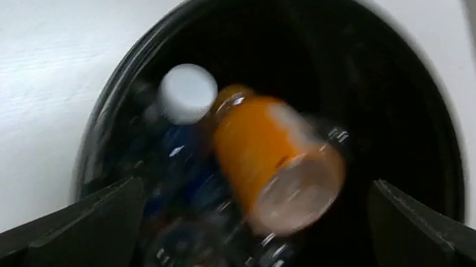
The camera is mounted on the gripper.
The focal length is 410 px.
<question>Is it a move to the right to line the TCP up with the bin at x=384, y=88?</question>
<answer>Yes</answer>
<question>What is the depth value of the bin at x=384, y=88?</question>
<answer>About 27.6 centimetres</answer>
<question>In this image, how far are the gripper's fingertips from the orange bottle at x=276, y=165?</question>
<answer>About 9.2 centimetres</answer>
